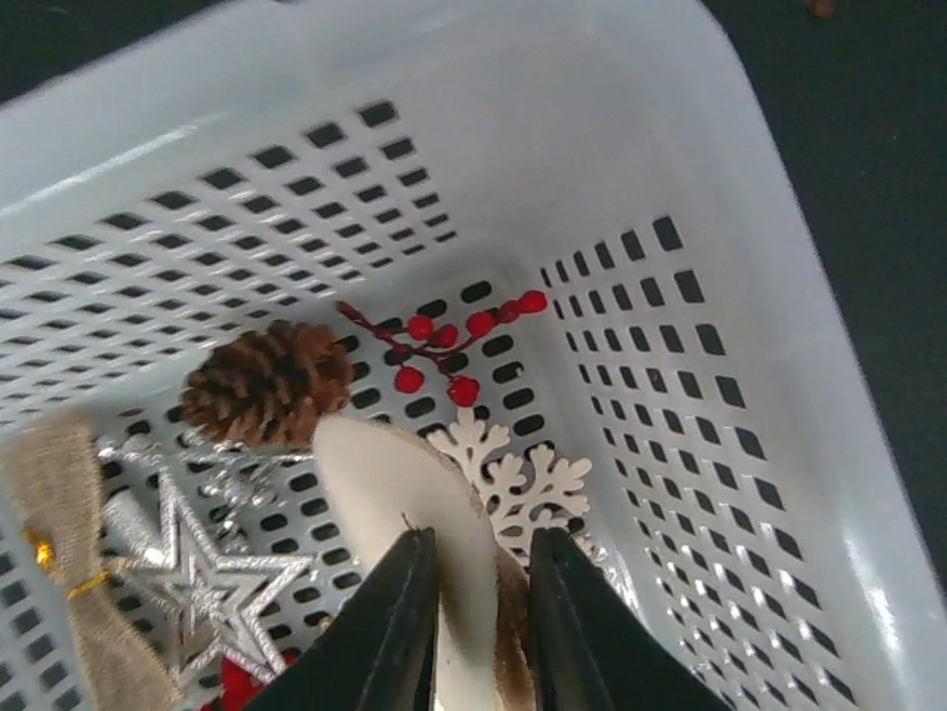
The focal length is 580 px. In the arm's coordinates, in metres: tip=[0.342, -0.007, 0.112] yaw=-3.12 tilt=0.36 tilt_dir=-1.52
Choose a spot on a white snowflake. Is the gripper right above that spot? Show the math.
White snowflake: pixel (537, 496)
Going straight down, the gripper lands at: (484, 559)
Gap right in the image ≈ 0.017 m
Gap up in the image ≈ -0.021 m, after correcting for the viewing angle (in raw pixels, the point is above the landing spot)
Image right, in the arm's axes = (cos(yaw), sin(yaw)) = (cos(-3.12), sin(-3.12)) = (-1.000, -0.022)
Image up, in the arm's axes = (-sin(yaw), cos(yaw)) = (0.022, -1.000)
Move = gap right × image right + gap up × image up = 0.017 × (-1.000, -0.022) + (-0.021) × (0.022, -1.000) = (-0.017, 0.021) m
Goal = tip + move = (0.342, -0.007) + (-0.017, 0.021) = (0.325, 0.014) m
Length of the move = √((-0.017)² + 0.021²) = 0.027 m
Lined up (within 0.02 m)? 0.027 ≥ 0.02, so no
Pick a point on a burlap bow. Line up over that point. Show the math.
Burlap bow: pixel (51, 467)
Going straight down, the gripper lands at: (484, 559)
Gap right in the image ≈ -0.143 m
Gap up in the image ≈ -0.010 m, after correcting for the viewing angle (in raw pixels, the point is above the landing spot)
Image right, in the arm's axes = (cos(yaw), sin(yaw)) = (cos(-3.12), sin(-3.12)) = (-1.000, -0.022)
Image up, in the arm's axes = (-sin(yaw), cos(yaw)) = (0.022, -1.000)
Move = gap right × image right + gap up × image up = -0.143 × (-1.000, -0.022) + (-0.010) × (0.022, -1.000) = (0.143, 0.013) m
Goal = tip + move = (0.342, -0.007) + (0.143, 0.013) = (0.485, 0.006) m
Length of the move = √(0.143² + 0.013²) = 0.144 m
Lined up already (within 0.02 m)? 0.144 ≥ 0.02, so no
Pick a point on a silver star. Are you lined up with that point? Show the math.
Silver star: pixel (212, 593)
Going straight down, the gripper lands at: (484, 559)
Gap right in the image ≈ -0.094 m
Gap up in the image ≈ -0.055 m
Image right, in the arm's axes = (cos(yaw), sin(yaw)) = (cos(-3.12), sin(-3.12)) = (-1.000, -0.022)
Image up, in the arm's axes = (-sin(yaw), cos(yaw)) = (0.022, -1.000)
Move = gap right × image right + gap up × image up = -0.094 × (-1.000, -0.022) + (-0.055) × (0.022, -1.000) = (0.093, 0.057) m
Goal = tip + move = (0.342, -0.007) + (0.093, 0.057) = (0.435, 0.050) m
Length of the move = √(0.093² + 0.057²) = 0.109 m
Lined up (within 0.02 m)? 0.109 ≥ 0.02, so no
